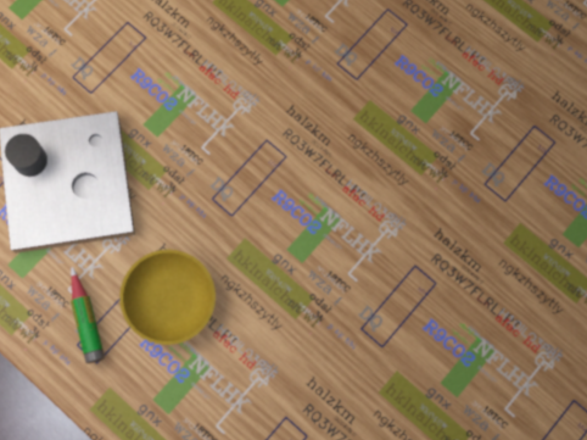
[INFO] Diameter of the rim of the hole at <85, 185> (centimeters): 2.5 cm
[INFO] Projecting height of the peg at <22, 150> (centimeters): 3.1 cm
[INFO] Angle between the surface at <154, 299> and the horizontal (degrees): 0 deg
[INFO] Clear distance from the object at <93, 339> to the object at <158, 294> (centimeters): 2.7 cm
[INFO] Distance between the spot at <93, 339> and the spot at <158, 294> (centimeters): 7.0 cm
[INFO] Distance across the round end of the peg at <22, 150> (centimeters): 3.2 cm
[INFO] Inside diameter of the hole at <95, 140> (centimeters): 1.3 cm
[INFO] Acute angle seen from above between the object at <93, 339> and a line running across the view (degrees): 73 deg
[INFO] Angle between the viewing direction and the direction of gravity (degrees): 14 deg
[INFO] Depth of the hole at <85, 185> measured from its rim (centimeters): 1.2 cm
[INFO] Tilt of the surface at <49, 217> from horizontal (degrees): 0 deg
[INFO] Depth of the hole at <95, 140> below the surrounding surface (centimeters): 0.7 cm
